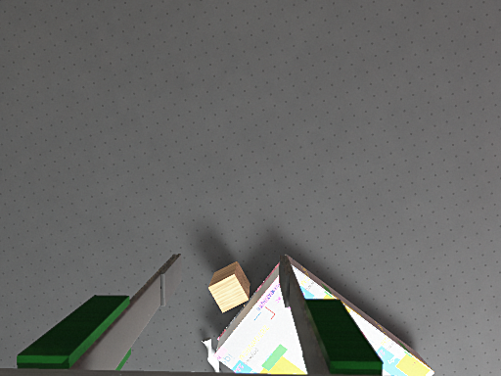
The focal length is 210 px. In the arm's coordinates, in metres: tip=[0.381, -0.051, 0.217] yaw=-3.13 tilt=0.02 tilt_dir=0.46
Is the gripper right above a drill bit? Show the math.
Drill bit: at (210, 353)
Where the gripper would land: (243, 217)
Error right in the picture ≈ -0.042 m
Error up in the picture ≈ -0.177 m
Picture right, in the arm's axes = (cos(yaw), sin(yaw)) = (cos(-3.13), sin(-3.13)) = (-1.000, -0.012)
Picture up, in the arm's axes = (-sin(yaw), cos(yaw)) = (0.012, -1.000)
Move = error right · picture right + error up · picture up = -0.042 · (-1.000, -0.012) + (-0.177) · (0.012, -1.000) = (0.040, 0.178) m
Goal = tip + move = (0.381, -0.051) + (0.040, 0.178) = (0.421, 0.127) m
Length of the move = √(0.040² + 0.178²) = 0.182 m
Lined up (within 0.02 m)? 0.182 ≥ 0.02, so no
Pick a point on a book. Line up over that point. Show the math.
Book: at (278, 340)
Where the gripper would land: (243, 217)
Error right in the picture ≈ 0.043 m
Error up in the picture ≈ -0.141 m
Picture right, in the arm's axes = (cos(yaw), sin(yaw)) = (cos(-3.13), sin(-3.13)) = (-1.000, -0.012)
Picture up, in the arm's axes = (-sin(yaw), cos(yaw)) = (0.012, -1.000)
Move = error right · picture right + error up · picture up = 0.043 · (-1.000, -0.012) + (-0.141) · (0.012, -1.000) = (-0.045, 0.140) m
Goal = tip + move = (0.381, -0.051) + (-0.045, 0.140) = (0.336, 0.089) m
Length of the move = √((-0.045)² + 0.140²) = 0.147 m
Lined up before the move (within 0.02 m)? 0.147 ≥ 0.02, so no
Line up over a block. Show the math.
Block: at (230, 287)
Where the gripper would land: (243, 217)
Error right in the picture ≈ -0.013 m
Error up in the picture ≈ -0.072 m
Picture right, in the arm's axes = (cos(yaw), sin(yaw)) = (cos(-3.13), sin(-3.13)) = (-1.000, -0.012)
Picture up, in the arm's axes = (-sin(yaw), cos(yaw)) = (0.012, -1.000)
Move = error right · picture right + error up · picture up = -0.013 · (-1.000, -0.012) + (-0.072) · (0.012, -1.000) = (0.012, 0.072) m
Goal = tip + move = (0.381, -0.051) + (0.012, 0.072) = (0.393, 0.021) m
Length of the move = √(0.012² + 0.072²) = 0.073 m
Lined up before the move (within 0.02 m)? 0.073 ≥ 0.02, so no
